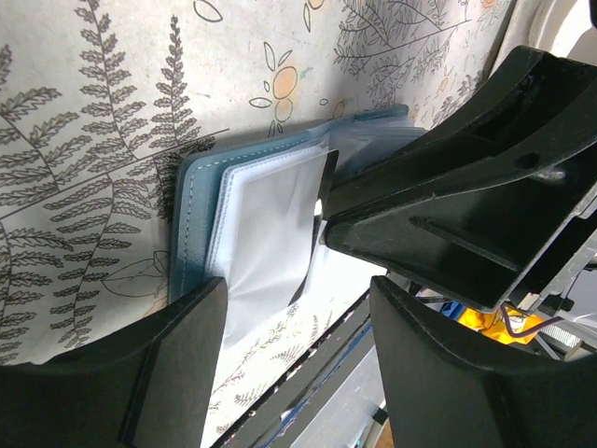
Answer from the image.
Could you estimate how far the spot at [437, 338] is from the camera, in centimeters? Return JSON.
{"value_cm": 8.4}
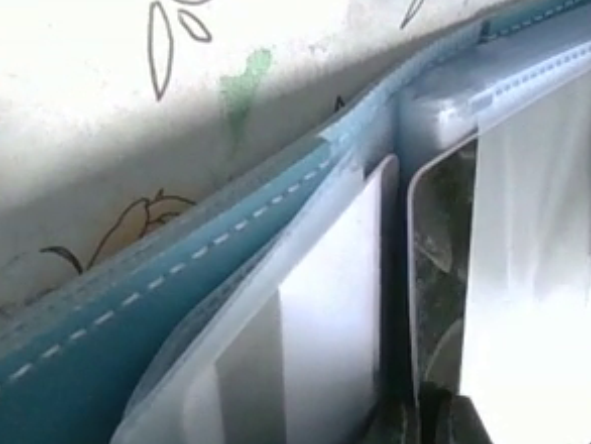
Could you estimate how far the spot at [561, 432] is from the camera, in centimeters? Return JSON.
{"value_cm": 22.3}
